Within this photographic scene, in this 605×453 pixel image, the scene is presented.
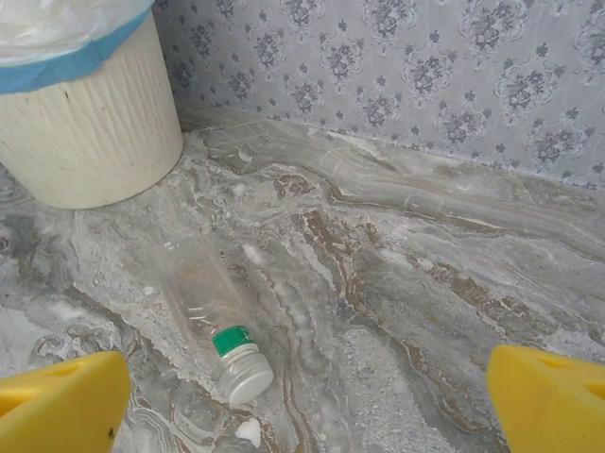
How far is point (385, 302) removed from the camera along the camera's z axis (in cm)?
36.2

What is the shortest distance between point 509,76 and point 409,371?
0.36 m

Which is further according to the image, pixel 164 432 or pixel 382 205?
pixel 382 205

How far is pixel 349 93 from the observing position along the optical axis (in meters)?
0.54

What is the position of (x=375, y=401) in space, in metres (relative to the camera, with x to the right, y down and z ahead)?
(0.059, 0.144, 0.301)

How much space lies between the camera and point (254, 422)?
295 mm

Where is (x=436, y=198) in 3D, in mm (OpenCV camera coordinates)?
(164, -35, 457)

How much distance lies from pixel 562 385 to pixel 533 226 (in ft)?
1.35

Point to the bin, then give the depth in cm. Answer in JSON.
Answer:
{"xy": [85, 123], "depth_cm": 38.5}

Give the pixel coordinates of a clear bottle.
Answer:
(222, 321)

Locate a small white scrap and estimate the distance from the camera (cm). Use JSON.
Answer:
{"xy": [248, 431], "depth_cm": 29.0}

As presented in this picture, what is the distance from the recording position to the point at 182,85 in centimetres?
65.4

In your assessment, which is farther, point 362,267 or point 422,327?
point 362,267

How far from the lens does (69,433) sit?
73 mm

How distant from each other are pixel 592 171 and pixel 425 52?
26.3cm

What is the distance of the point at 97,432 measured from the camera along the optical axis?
8.2 cm

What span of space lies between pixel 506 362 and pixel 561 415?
18 millimetres

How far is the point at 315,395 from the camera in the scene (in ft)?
1.00

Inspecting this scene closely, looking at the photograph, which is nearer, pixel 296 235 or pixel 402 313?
pixel 402 313

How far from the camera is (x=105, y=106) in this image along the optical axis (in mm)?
386
